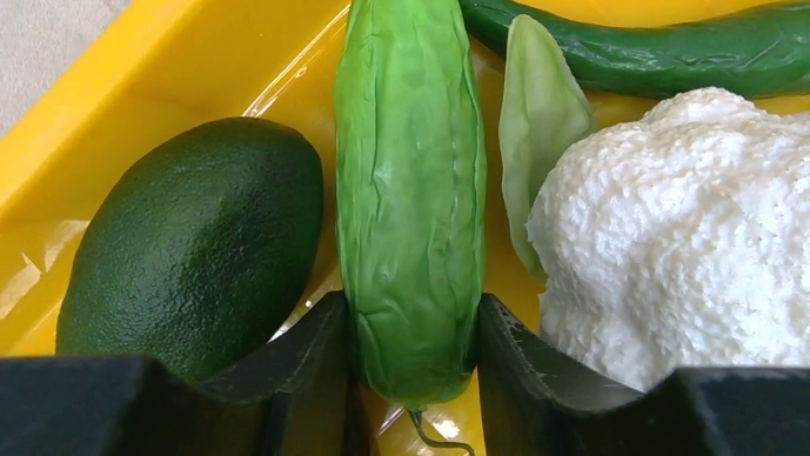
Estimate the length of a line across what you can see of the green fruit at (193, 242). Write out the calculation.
Real span ≈ 5.2 cm
Edge pixels: (92, 221), (311, 268)
Span in the image = √((311 - 92)² + (268 - 221)²) = 224 px
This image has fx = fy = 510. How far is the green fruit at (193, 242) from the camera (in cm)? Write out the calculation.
Depth = focal length × real span / span in the image = 510 × 5.2 / 224 = 11.8 cm
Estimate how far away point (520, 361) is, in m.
0.09
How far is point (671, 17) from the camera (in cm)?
16.6
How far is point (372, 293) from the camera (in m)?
0.12
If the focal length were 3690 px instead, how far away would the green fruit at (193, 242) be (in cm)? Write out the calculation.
Depth = focal length × real span / span in the image = 3690 × 5.2 / 224 = 85.7 cm
